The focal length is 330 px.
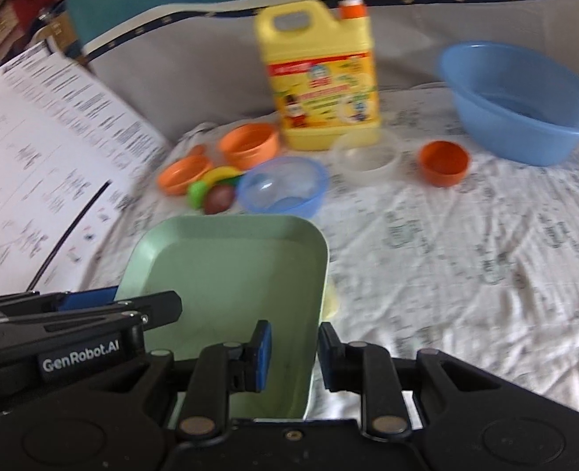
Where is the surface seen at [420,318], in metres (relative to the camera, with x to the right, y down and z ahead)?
(0.118, 0.074, 0.272)

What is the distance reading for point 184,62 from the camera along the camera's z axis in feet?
1.925

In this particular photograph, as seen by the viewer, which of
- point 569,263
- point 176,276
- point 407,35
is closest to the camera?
point 176,276

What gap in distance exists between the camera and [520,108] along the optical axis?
0.447 metres

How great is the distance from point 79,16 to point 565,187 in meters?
1.018

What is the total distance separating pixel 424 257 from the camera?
31.7 centimetres

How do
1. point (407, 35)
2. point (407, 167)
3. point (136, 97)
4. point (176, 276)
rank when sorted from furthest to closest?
point (136, 97), point (407, 35), point (407, 167), point (176, 276)

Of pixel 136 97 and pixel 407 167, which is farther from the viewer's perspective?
pixel 136 97

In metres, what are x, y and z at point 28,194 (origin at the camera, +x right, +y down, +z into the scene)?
(-0.455, -0.078, 0.435)

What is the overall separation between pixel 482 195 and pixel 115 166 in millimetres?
639

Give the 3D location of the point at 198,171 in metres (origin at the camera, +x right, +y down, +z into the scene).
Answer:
(-0.150, -0.106, 0.521)

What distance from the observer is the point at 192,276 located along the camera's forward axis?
7.49 inches

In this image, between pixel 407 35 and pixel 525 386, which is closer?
pixel 525 386

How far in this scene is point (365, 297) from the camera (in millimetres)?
302

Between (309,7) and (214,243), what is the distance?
0.346 metres

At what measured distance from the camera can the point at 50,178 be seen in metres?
0.473

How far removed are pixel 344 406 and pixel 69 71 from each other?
85.6 centimetres

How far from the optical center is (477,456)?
0.131 ft

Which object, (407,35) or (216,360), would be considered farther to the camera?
(407,35)

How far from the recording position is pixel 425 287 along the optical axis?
29.3 cm

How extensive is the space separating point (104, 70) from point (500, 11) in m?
0.835

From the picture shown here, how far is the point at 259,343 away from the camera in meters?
0.109

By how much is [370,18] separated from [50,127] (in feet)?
2.118
